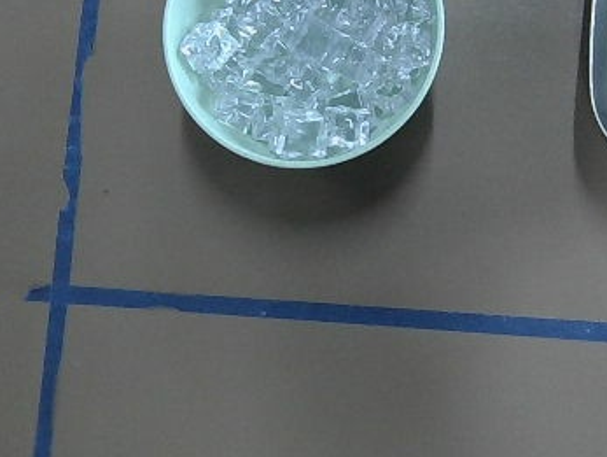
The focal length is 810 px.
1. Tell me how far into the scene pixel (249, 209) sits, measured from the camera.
Around 442 mm
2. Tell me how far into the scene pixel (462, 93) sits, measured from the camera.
Around 422 mm
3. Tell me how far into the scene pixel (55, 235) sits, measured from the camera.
Around 462 mm
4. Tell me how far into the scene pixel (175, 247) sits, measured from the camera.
Around 449 mm
